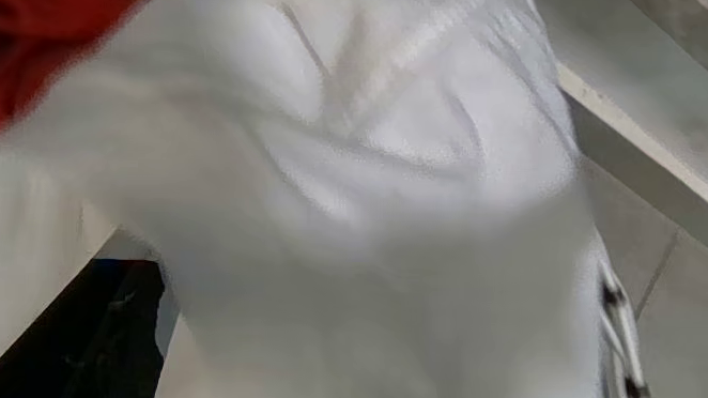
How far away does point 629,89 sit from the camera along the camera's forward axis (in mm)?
538

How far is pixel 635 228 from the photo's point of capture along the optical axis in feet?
2.25

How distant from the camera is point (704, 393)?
723 mm

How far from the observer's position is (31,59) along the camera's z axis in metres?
0.22

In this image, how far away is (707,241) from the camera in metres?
0.70

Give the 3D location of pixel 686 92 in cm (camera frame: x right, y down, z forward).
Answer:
(24.7, -7.9, 50.4)

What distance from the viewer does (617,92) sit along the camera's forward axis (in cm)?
54.8

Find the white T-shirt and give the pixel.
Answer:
[359, 282]

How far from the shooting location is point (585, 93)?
0.57 meters

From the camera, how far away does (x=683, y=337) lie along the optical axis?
0.71 meters
